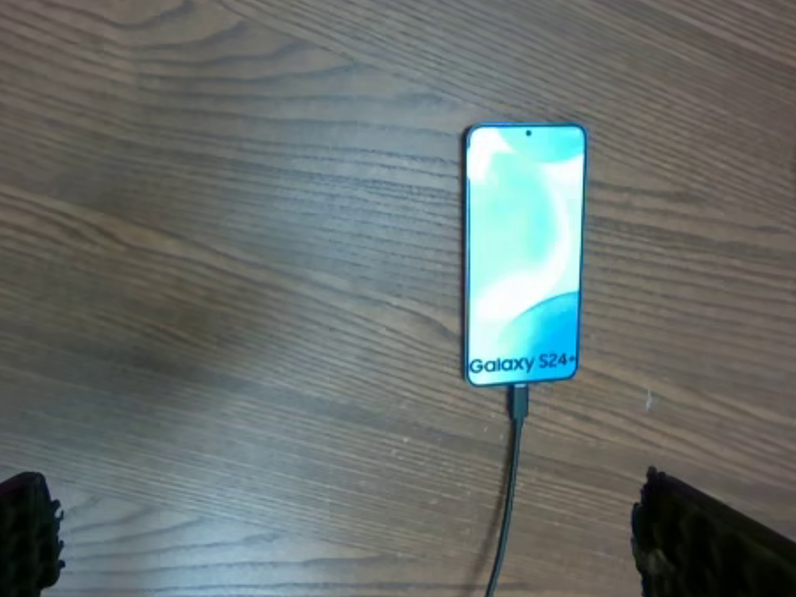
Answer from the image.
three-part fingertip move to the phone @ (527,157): Right by 0.116 m; up by 0.003 m; forward by 0.268 m
